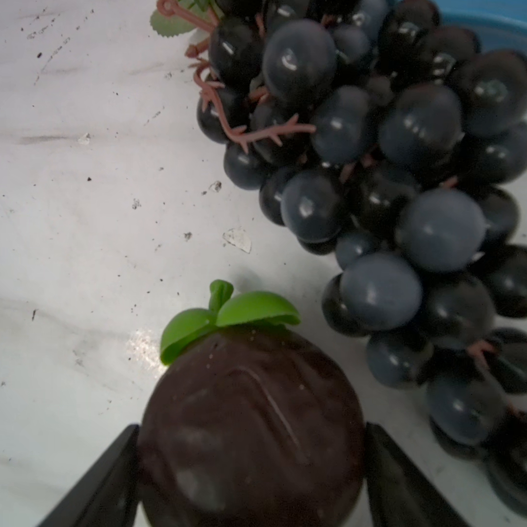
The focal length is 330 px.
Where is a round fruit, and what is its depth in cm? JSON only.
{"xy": [251, 449], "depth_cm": 6.7}
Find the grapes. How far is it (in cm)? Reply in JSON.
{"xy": [394, 196], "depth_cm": 8.3}
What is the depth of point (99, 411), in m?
0.14
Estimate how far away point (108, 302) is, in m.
0.15
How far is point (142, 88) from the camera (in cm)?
15.7
